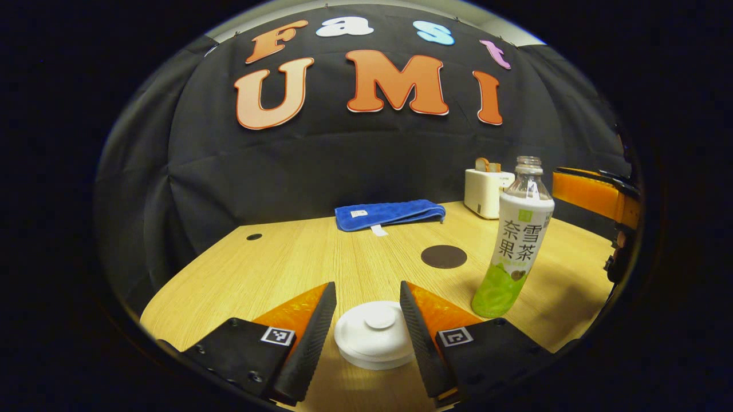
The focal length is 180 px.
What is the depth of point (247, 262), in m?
0.363
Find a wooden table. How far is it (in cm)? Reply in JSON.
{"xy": [275, 269], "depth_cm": 34.7}
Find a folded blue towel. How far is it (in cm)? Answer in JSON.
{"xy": [389, 213], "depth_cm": 60.2}
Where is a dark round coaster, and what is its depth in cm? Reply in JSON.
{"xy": [444, 256], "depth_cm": 35.1}
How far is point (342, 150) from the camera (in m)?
0.578
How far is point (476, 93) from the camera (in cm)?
48.4
